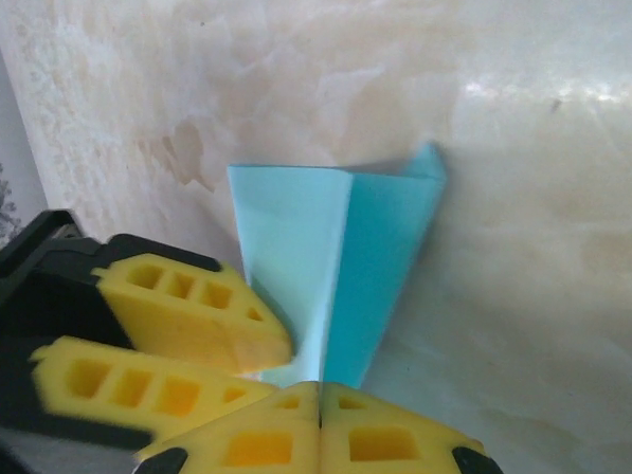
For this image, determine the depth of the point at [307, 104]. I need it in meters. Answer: Around 0.106 m.
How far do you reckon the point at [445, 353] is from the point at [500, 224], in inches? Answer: Close to 1.4 in.
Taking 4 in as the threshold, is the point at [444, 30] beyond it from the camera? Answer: no
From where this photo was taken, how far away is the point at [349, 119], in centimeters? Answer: Roughly 9.6 cm from the viewpoint.
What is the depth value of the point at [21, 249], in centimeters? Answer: It's 14.1 cm away.
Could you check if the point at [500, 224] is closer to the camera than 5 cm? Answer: no
